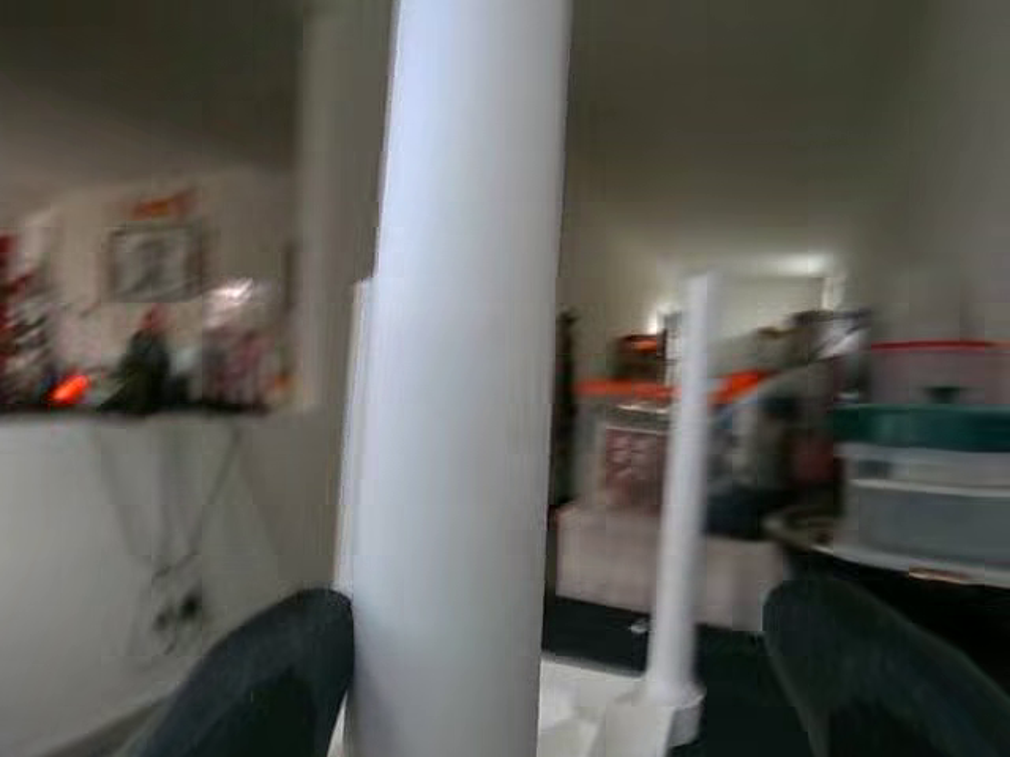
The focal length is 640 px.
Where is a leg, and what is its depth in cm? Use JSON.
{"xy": [458, 380], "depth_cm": 8.4}
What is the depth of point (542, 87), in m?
0.09
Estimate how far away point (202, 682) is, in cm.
6.6
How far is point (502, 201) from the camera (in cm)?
8.5
